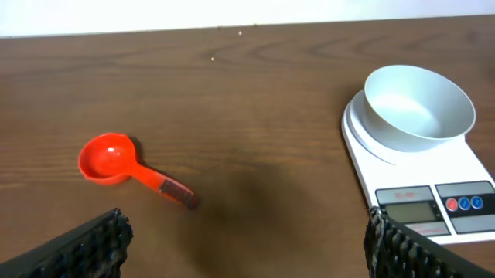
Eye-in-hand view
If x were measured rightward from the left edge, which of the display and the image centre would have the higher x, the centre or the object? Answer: the object
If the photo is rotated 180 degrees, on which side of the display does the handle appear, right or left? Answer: right
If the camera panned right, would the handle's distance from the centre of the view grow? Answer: yes
